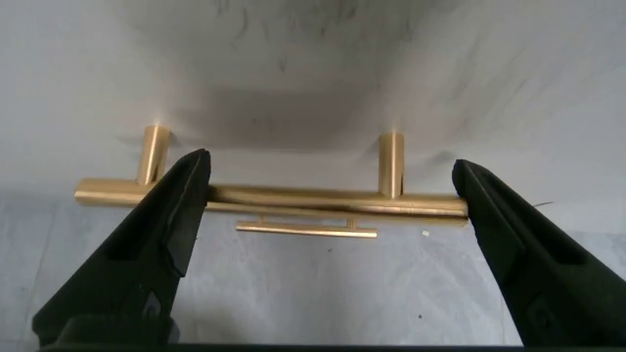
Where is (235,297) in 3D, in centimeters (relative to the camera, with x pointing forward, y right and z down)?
(52.7, -12.6, 20.4)

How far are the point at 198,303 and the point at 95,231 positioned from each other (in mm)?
223

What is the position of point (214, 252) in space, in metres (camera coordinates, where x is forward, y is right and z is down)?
(0.538, -0.163, 0.132)

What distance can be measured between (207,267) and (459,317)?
0.413m

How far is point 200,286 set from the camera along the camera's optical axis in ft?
1.748

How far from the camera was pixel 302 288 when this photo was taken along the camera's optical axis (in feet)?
1.710

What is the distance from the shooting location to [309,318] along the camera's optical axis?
0.514 metres

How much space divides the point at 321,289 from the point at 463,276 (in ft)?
0.743

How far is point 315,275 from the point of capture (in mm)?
523

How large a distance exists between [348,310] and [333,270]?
6.7cm

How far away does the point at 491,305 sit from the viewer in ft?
1.630

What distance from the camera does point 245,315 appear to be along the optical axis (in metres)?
0.521

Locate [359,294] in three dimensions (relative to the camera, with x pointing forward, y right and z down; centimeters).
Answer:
(51.4, 7.7, 19.4)

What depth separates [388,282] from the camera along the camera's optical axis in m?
0.513

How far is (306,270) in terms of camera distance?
0.525 metres

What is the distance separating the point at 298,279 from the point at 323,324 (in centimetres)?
8.0

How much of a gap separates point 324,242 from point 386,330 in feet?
0.548

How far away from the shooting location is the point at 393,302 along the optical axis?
1.669 feet
